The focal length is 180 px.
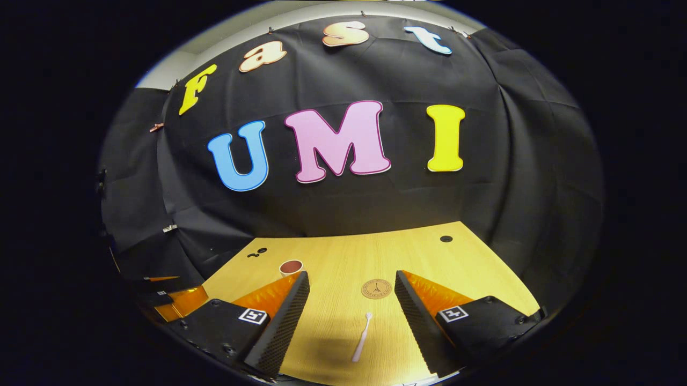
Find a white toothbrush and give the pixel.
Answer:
(363,339)

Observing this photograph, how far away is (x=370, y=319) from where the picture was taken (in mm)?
317

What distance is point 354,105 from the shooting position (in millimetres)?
532

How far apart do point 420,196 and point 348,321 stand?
22.79 inches

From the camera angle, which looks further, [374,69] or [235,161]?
[235,161]

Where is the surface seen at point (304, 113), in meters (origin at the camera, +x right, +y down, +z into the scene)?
(-0.144, -0.346, 0.544)

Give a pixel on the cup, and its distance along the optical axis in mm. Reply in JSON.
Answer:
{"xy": [291, 267], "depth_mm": 466}

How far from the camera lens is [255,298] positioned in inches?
3.57

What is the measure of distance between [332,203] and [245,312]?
639 mm

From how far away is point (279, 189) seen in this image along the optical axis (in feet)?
2.23

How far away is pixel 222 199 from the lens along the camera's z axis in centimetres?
69.7

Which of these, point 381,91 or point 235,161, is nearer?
point 381,91

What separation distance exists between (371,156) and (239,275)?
741 mm

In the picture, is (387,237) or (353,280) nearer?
(353,280)

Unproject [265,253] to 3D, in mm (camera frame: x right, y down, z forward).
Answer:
(-360, 289, 699)

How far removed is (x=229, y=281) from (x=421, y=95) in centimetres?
109.5

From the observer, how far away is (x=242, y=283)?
1.584 ft

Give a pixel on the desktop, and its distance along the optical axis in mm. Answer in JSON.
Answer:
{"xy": [343, 262], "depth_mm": 583}

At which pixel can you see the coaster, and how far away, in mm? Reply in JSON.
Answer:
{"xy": [376, 288], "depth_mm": 427}

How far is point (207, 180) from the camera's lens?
650 millimetres

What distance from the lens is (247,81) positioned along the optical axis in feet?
1.54
